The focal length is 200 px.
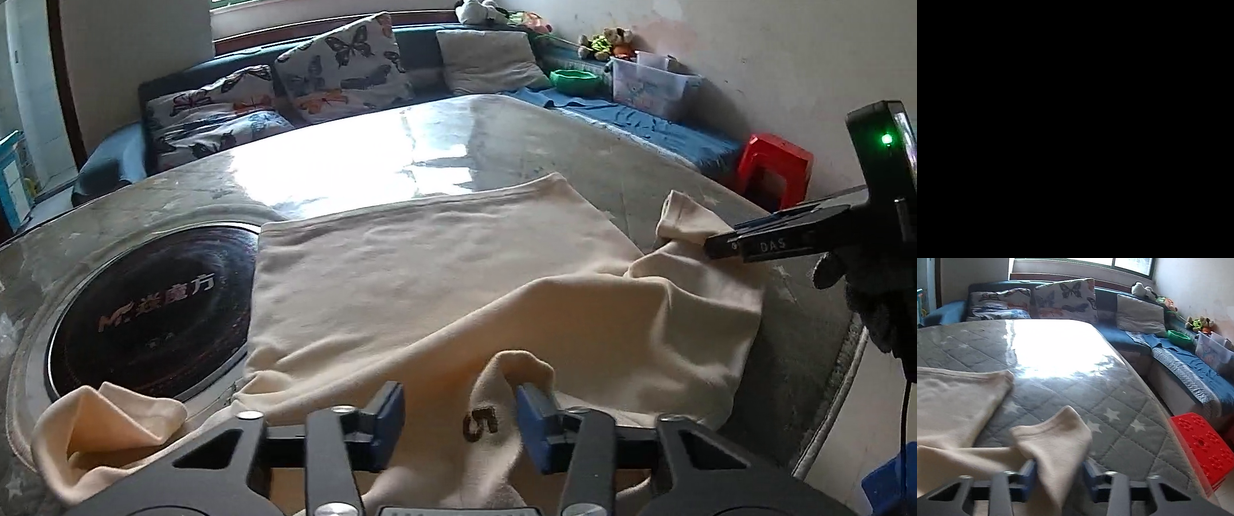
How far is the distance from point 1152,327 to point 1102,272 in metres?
1.200

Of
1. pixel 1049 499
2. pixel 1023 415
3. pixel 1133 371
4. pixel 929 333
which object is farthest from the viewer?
pixel 929 333

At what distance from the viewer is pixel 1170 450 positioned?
0.214m

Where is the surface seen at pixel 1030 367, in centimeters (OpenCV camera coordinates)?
(-7.4, -3.3, 32.8)

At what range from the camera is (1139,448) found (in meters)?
0.210

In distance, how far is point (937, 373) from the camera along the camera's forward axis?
0.274 metres

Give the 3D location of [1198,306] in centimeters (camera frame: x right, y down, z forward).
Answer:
(145.9, -101.1, 187.9)

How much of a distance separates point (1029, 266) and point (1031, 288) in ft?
2.597

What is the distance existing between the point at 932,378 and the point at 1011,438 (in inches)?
7.47

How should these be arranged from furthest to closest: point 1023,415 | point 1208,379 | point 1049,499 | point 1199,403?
point 1208,379 > point 1199,403 > point 1023,415 > point 1049,499

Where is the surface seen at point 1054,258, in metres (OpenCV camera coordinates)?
(-0.246, -1.854, 2.379)

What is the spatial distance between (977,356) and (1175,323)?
2.352 m

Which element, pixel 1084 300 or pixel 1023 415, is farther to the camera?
pixel 1084 300

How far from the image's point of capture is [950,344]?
39.2 centimetres

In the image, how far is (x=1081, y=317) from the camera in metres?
1.899

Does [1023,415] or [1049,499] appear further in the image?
[1023,415]

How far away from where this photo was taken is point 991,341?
1.371ft

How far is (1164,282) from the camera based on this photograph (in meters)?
2.431

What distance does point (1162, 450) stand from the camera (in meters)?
0.211

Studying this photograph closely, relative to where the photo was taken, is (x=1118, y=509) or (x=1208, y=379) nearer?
(x=1118, y=509)

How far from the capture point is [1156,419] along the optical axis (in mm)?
261

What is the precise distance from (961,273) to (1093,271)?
1.721 meters

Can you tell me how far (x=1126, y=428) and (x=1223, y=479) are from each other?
0.521m
